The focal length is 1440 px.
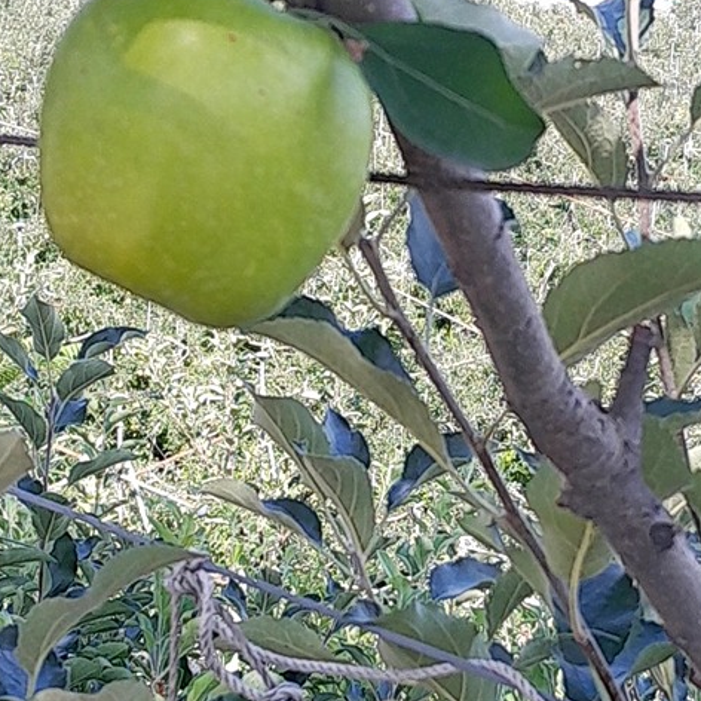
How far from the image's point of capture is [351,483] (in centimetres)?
65

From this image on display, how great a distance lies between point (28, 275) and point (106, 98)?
383cm

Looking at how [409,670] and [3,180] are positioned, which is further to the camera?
[3,180]

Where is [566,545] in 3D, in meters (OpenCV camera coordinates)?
(0.08, 0.07, 0.52)

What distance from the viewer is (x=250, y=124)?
1.17 ft

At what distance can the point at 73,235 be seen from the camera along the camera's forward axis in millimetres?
371

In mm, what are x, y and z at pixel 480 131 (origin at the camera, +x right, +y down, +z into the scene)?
(30, -50, 334)

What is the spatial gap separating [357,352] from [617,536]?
0.12 meters

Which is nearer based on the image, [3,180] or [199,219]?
[199,219]

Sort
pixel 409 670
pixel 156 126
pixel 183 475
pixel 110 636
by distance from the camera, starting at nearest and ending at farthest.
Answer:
pixel 156 126 < pixel 409 670 < pixel 110 636 < pixel 183 475

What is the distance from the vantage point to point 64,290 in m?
4.20

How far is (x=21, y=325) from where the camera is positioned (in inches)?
140

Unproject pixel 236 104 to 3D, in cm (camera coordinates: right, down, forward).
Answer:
(-3, -6, 35)

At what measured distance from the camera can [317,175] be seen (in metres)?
0.37

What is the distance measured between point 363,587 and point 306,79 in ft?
1.16

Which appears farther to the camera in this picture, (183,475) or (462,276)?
(183,475)

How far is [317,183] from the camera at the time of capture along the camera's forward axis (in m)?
0.37

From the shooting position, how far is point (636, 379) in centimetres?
41

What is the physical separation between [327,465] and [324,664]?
108mm

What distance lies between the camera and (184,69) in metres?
0.36

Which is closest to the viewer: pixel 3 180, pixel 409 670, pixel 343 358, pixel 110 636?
pixel 343 358

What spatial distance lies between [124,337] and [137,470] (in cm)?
181

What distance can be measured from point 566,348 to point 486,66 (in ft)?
0.53
